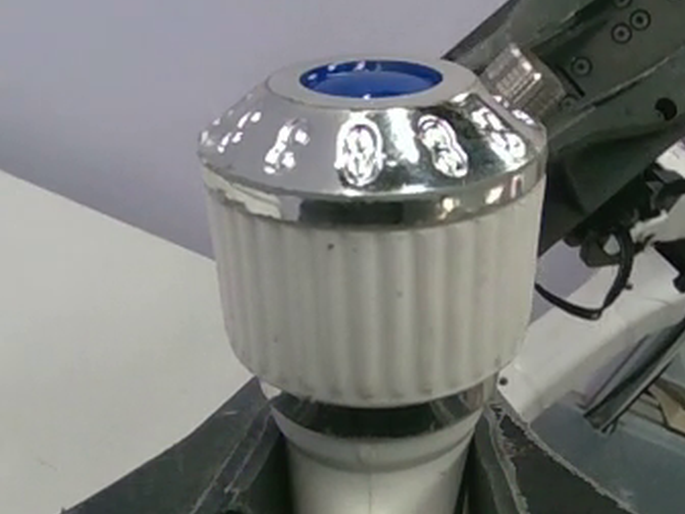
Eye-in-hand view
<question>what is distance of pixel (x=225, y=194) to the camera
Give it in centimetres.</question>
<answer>About 9.0 centimetres.</answer>
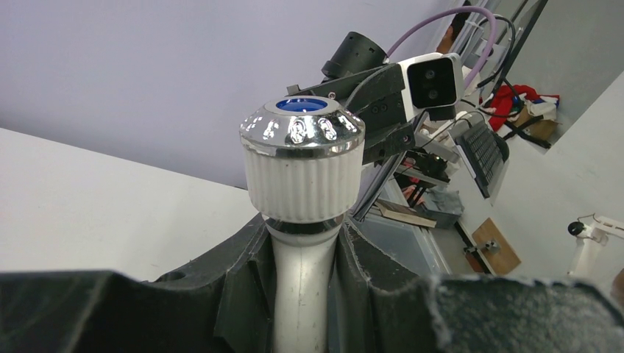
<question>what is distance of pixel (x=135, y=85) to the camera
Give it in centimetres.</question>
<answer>About 74.1 centimetres.</answer>
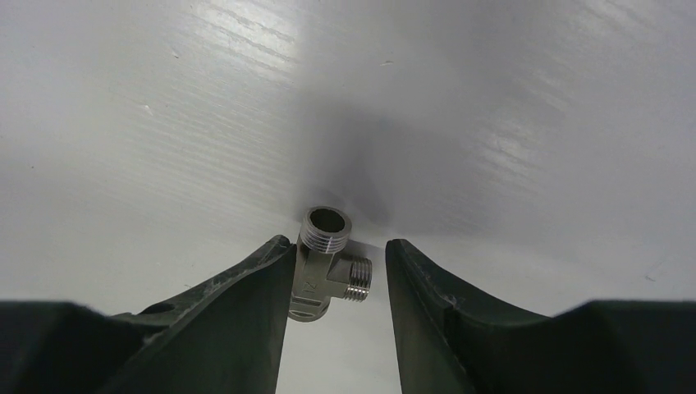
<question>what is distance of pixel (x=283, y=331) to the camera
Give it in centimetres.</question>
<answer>About 12.1 centimetres.</answer>
